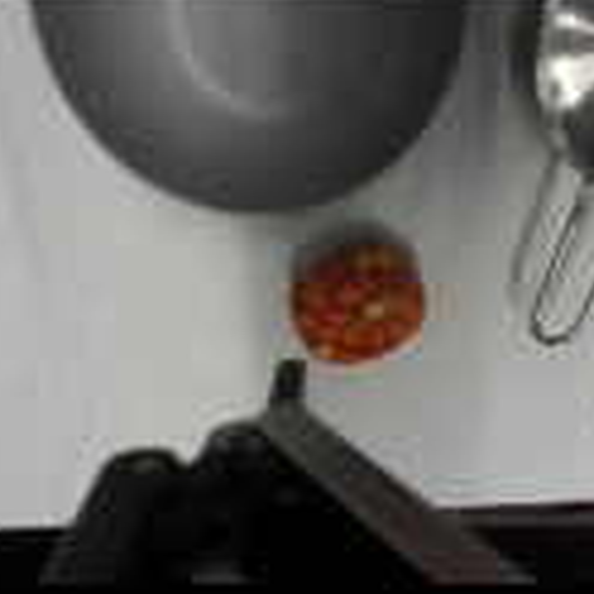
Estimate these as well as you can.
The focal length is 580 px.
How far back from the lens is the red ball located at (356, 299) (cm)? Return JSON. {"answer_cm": 29}
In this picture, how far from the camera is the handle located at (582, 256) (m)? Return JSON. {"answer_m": 0.32}
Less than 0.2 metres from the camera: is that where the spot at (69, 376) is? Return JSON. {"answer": false}
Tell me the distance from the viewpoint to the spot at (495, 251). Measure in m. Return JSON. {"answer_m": 0.32}
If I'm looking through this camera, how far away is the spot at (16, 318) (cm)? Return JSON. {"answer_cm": 36}
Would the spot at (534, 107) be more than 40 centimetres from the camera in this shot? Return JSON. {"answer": false}
